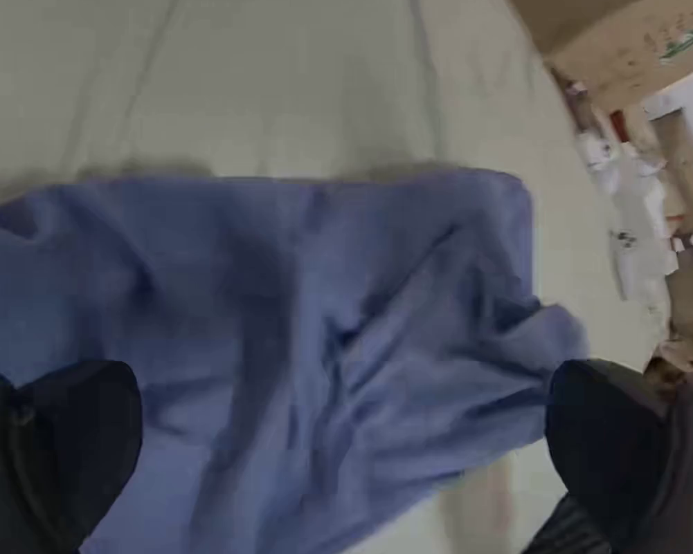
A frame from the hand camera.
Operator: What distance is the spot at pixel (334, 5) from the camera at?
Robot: about 24.4 centimeters
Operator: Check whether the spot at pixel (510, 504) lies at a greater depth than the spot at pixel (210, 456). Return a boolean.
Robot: true
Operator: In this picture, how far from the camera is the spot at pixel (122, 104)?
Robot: about 14.3 centimeters
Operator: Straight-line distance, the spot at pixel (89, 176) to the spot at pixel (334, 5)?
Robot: about 22.1 centimeters
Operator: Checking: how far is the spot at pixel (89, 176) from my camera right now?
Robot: about 13.3 centimeters
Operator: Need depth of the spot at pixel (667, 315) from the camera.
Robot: about 77.4 centimeters
